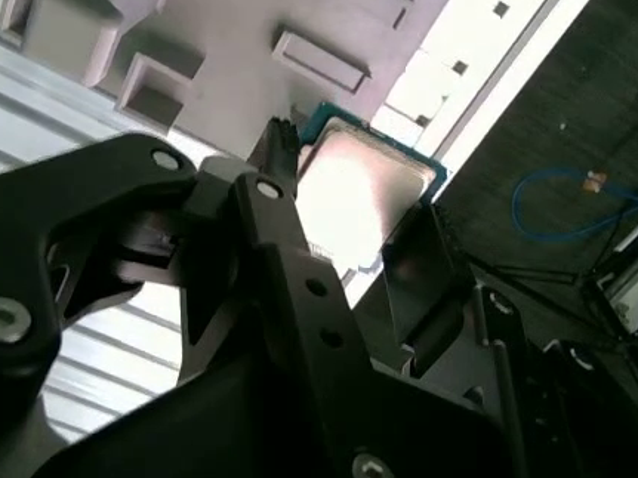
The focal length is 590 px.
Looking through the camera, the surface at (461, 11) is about 34.0 cm away.
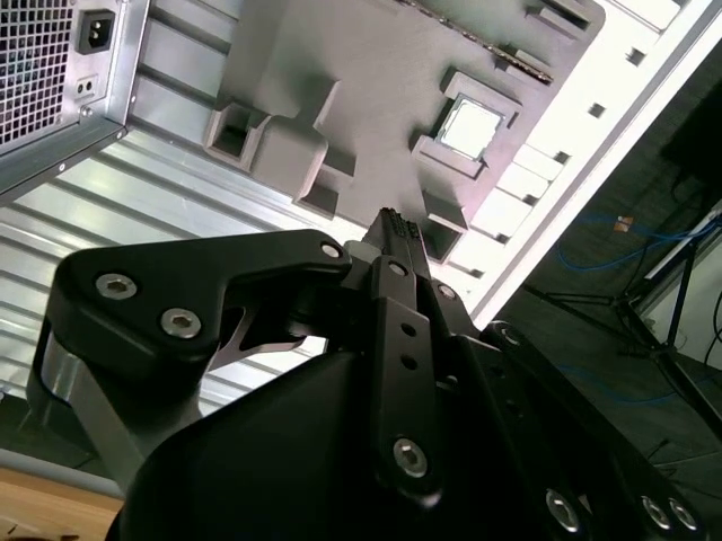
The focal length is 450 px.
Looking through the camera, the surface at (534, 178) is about 35.7 cm away.
